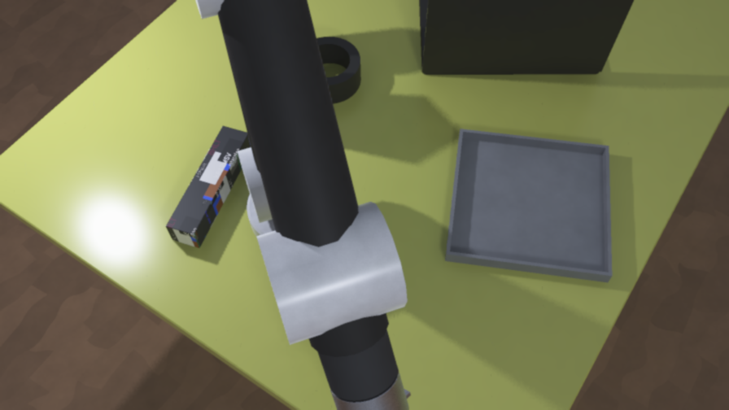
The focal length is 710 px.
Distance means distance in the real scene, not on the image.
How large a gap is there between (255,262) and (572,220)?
480 mm

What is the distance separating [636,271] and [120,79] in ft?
2.981

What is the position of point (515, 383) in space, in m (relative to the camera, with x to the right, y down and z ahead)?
(0.202, 0.239, 0.955)

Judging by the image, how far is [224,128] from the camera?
3.733 ft

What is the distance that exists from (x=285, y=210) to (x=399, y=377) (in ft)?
0.727

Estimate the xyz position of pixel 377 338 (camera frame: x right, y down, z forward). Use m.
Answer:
(0.012, 0.128, 0.682)

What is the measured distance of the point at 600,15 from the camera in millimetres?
1101

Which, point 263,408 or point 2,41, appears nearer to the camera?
point 263,408

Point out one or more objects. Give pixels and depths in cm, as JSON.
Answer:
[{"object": "tray", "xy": [531, 206], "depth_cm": 109.7}, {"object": "laptop", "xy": [518, 36], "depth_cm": 114.7}, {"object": "box", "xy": [208, 188], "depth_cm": 107.8}]

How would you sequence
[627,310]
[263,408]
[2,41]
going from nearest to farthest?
[263,408], [627,310], [2,41]

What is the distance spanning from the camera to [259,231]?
1.048m

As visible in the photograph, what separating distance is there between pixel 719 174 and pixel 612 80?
0.928 meters

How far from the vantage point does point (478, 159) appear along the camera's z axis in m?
1.145

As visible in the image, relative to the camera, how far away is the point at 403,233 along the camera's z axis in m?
1.079

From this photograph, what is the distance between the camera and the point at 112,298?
180.3 centimetres

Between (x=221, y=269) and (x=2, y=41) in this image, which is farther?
(x=2, y=41)

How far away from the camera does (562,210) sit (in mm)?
1092

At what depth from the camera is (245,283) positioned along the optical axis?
3.412 feet
